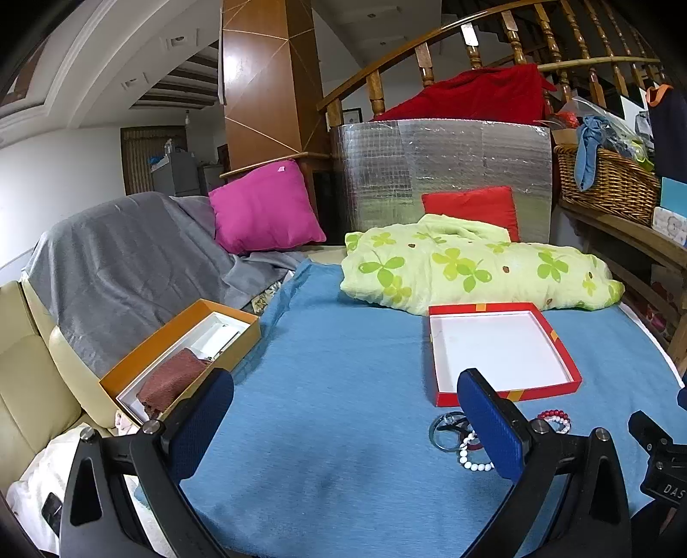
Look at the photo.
Query: Range to the spot at pixel (404, 192)?
Result: Approximately 43.6 inches
Query: Seen from the camera, which is farther off, the spot at pixel (387, 198) or the spot at pixel (380, 247)?
Result: The spot at pixel (387, 198)
Query: In this picture, how far from the camera is the spot at pixel (536, 207)?
Result: Approximately 35.4 inches
Query: For this image, is the camera closer to the spot at pixel (418, 209) or not, when compared with the spot at pixel (169, 280)?
Result: No
Query: What's the distance from my viewpoint to the spot at pixel (186, 242)?
Result: Approximately 28.5 inches
